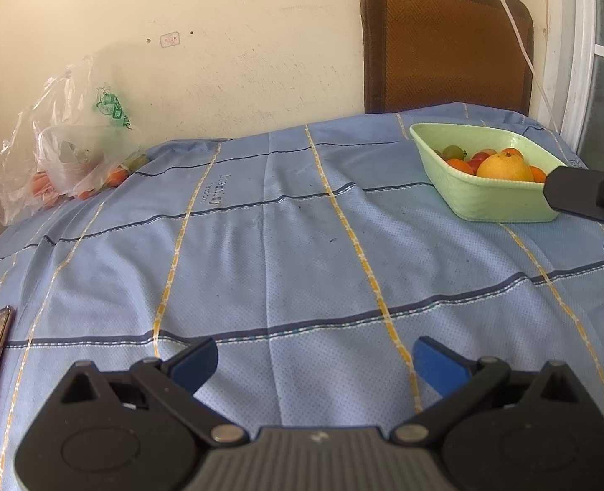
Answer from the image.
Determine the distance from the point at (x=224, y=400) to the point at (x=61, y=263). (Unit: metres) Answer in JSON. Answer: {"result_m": 0.272}
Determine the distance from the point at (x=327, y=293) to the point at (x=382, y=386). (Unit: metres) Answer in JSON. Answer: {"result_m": 0.078}
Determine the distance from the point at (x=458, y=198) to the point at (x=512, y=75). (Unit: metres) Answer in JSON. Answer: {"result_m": 0.468}
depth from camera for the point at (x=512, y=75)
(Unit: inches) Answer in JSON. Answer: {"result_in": 18.0}
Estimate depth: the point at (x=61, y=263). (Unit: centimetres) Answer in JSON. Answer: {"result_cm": 27.8}
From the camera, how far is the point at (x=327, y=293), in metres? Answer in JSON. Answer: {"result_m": 0.213}
